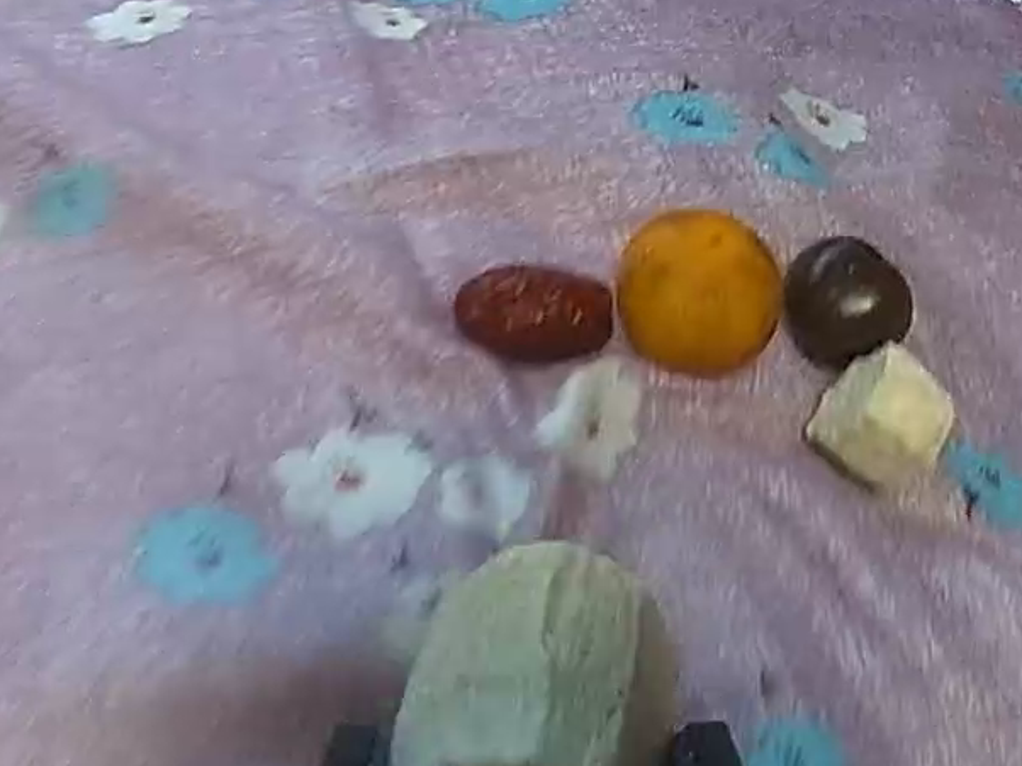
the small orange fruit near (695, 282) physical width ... 3.1 centimetres
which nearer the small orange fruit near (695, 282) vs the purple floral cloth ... the small orange fruit
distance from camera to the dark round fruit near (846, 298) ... 19.9 centimetres
